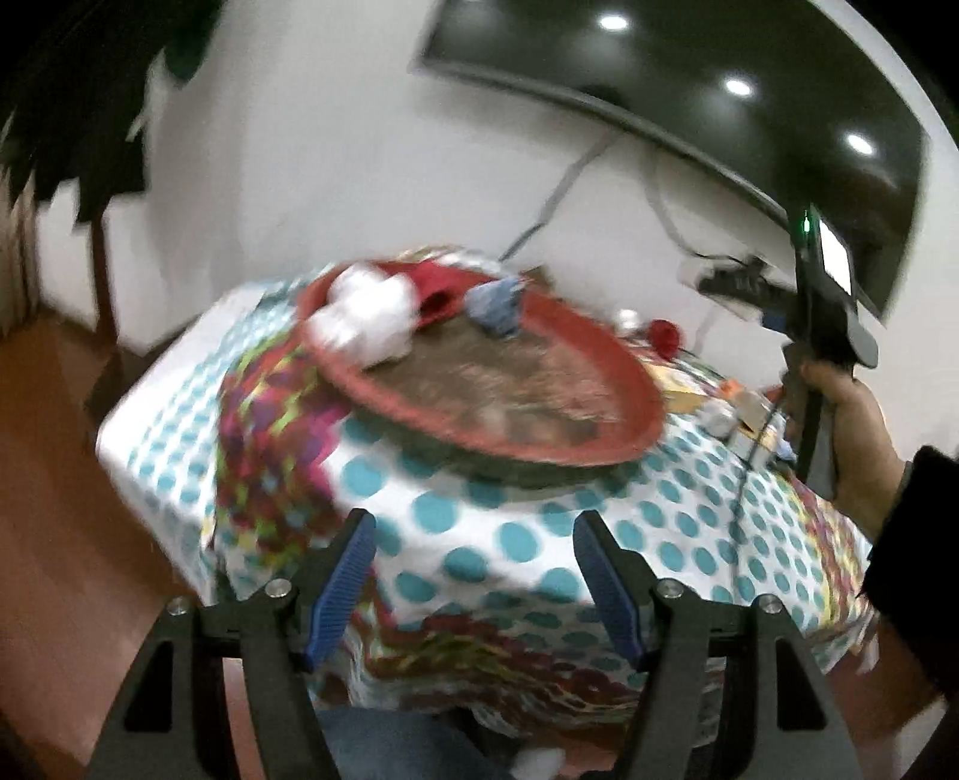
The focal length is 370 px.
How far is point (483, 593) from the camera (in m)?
0.183
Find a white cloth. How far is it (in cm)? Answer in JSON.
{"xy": [365, 318], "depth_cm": 24.0}
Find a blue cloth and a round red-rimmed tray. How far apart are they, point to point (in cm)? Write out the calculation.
Blue cloth: at (497, 303), depth: about 35.7 cm
Round red-rimmed tray: at (624, 372), depth: about 35.9 cm
Offset in the image plane: about 14.8 cm
Depth offset = 35.9 - 35.7 = 0.2 cm
Total distance = sqrt(offset in the image plane^2 + depth offset^2) = sqrt(14.8^2 + 0.2^2) = 14.8 cm
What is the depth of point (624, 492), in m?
0.242
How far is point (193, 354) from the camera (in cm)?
43.0
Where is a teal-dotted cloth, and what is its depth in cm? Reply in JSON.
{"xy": [491, 540], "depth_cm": 18.2}
